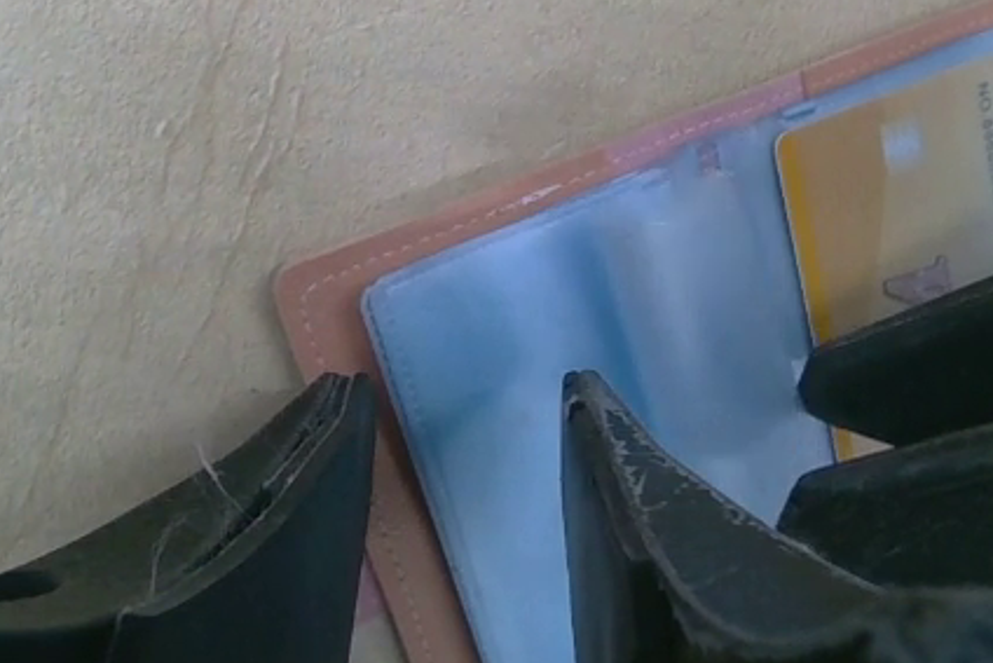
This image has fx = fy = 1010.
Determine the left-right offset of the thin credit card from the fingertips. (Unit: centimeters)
Right: 8.3 cm.
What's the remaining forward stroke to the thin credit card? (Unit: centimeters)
5.6 cm.
